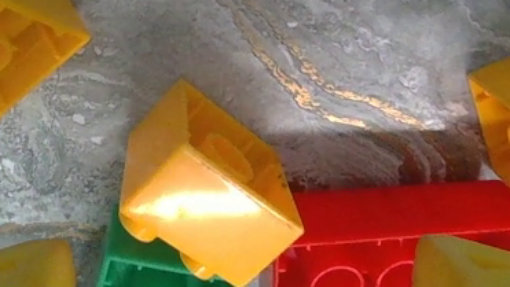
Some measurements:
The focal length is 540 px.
**Is the 2.8 cm finger gap wide enough to fit the yellow brick at x=200, y=195? Write 1 for yes and 0 for no.**
0

**Horizontally in the photo, is the path from the red brick at x=392, y=264 to the yellow brick at x=200, y=195 to the right or to the left?**
left

**To get to the yellow brick at x=200, y=195, what vertical direction in the photo does the red brick at x=392, y=264 need to move in?**
up

